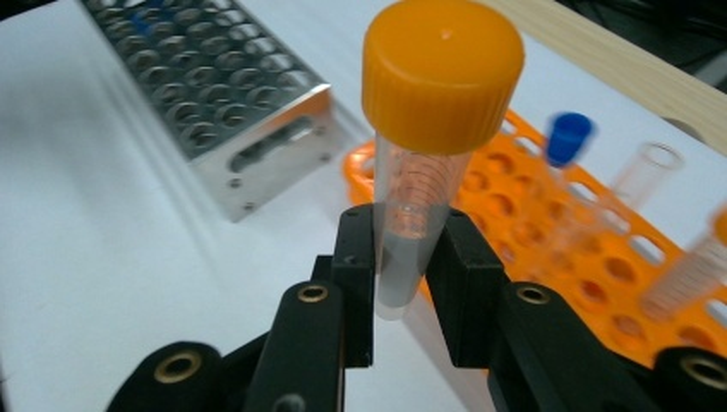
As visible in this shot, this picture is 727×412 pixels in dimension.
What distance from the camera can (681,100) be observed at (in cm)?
34.7

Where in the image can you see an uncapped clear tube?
[645, 172]

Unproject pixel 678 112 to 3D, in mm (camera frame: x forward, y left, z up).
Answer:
(340, -289, 86)

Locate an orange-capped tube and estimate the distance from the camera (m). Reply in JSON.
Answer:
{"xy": [429, 146], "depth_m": 0.050}

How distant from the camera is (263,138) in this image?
0.849ft

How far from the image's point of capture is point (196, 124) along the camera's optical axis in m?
0.232

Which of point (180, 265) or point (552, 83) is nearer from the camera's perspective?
point (180, 265)

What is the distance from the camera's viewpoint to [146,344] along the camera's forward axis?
241mm

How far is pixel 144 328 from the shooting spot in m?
0.246

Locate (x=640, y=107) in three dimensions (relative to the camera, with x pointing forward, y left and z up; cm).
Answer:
(31.7, -23.8, 8.4)

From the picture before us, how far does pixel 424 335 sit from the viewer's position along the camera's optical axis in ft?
0.766

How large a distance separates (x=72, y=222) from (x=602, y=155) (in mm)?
421

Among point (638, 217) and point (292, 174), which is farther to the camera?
point (292, 174)

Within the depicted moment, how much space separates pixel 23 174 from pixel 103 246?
0.117 meters

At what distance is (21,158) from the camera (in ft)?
1.062

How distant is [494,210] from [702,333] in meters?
0.115

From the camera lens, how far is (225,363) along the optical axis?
61mm

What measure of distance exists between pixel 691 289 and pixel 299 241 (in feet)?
0.717

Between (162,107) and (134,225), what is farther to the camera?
(134,225)
